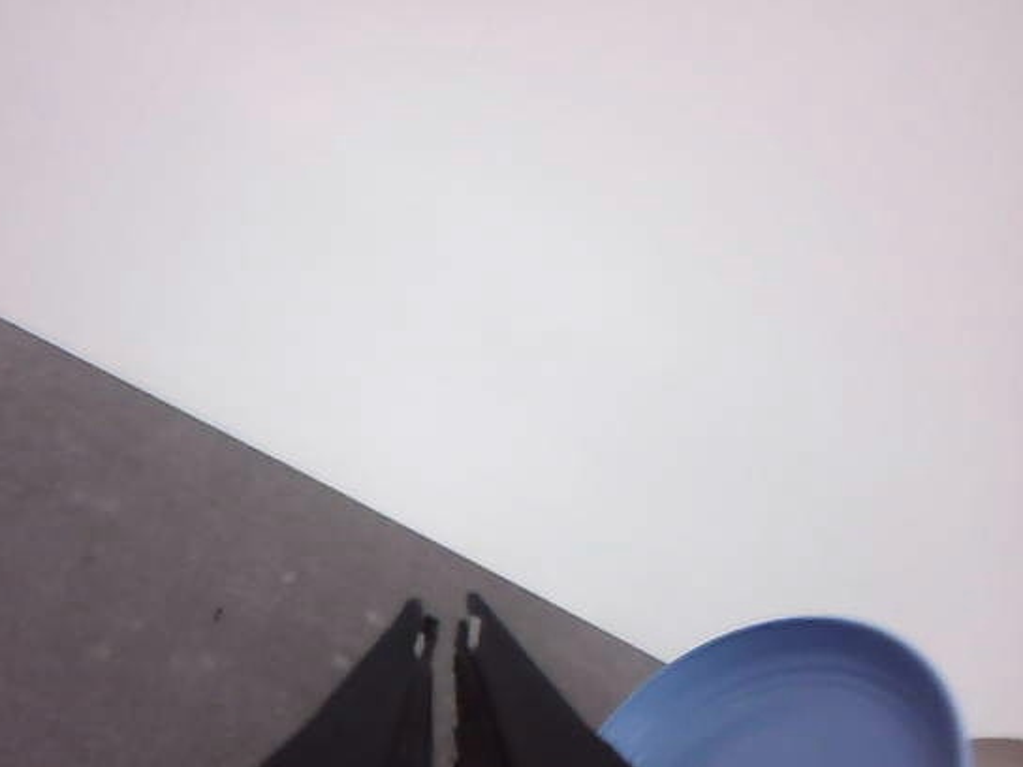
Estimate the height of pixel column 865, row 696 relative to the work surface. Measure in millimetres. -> 164 mm
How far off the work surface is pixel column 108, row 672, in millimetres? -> 0 mm
